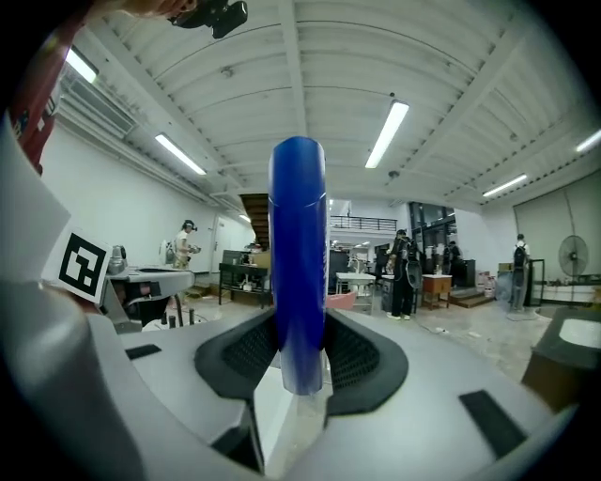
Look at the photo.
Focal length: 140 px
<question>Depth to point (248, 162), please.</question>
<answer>239.9 centimetres.</answer>
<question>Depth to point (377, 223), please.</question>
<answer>611.4 centimetres.</answer>
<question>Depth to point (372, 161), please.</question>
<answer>190.5 centimetres.</answer>
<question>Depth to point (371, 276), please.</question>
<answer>268.3 centimetres.</answer>
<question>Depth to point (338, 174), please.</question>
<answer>297.9 centimetres.</answer>
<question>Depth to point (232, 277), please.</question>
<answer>310.4 centimetres.</answer>
